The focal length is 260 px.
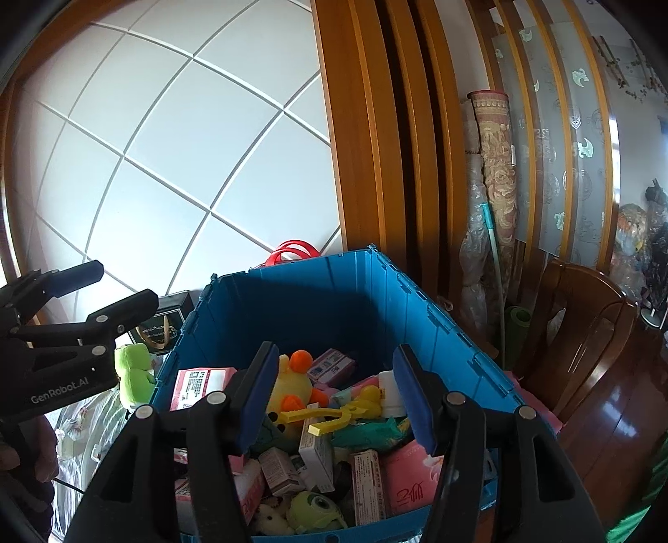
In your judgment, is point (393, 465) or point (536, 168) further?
point (536, 168)

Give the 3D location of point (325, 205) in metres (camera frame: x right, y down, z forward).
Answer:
(-0.030, -0.272, 0.879)

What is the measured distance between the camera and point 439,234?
36.04 inches

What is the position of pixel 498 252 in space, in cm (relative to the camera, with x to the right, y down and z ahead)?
(72.3, -13.3, 95.5)

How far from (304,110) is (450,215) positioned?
646 mm

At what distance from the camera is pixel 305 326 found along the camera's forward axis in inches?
26.18

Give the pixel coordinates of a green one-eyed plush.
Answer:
(313, 506)

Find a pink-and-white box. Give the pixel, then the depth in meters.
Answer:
(201, 381), 0.243 meters

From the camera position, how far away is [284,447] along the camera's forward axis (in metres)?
0.271

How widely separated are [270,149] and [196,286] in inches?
21.84

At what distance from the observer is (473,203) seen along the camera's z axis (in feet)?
2.909

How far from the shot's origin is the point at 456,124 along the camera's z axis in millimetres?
726

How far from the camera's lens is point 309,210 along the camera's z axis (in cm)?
87.2

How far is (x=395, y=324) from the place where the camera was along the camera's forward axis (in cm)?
48.1

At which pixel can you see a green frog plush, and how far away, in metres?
[133,372], 0.540 metres

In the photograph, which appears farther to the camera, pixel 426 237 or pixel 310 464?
pixel 426 237

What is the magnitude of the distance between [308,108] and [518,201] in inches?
41.33

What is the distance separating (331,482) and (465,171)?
1003 mm

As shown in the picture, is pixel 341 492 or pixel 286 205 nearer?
pixel 341 492

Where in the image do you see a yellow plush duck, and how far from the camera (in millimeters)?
[291, 387], 334 millimeters

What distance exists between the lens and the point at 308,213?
2.874ft

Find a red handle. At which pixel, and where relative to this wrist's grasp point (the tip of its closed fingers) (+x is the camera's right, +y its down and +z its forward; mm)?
(291, 250), offset (-126, -131, 623)

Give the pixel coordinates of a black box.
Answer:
(163, 320)
